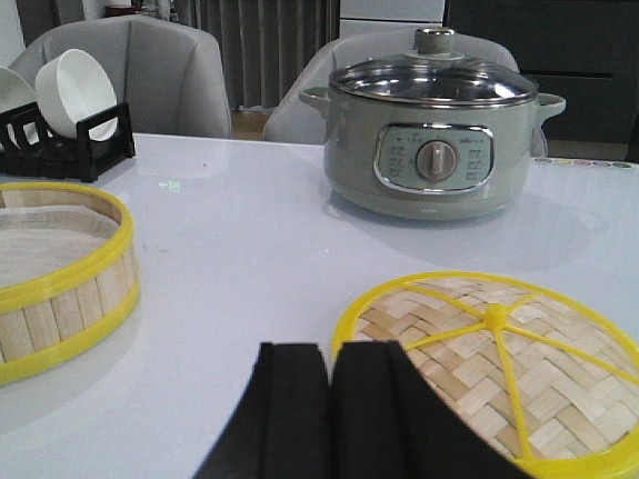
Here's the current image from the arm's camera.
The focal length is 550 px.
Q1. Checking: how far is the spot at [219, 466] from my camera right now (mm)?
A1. It's roughly 77 mm from the lens.

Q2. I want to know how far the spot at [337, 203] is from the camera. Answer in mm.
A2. 672 mm from the camera.

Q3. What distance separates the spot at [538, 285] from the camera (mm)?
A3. Around 506 mm.

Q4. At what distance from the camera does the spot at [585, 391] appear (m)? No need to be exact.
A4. I'd say 0.33 m.

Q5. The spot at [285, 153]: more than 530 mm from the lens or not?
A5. yes

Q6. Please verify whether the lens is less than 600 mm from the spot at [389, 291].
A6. yes

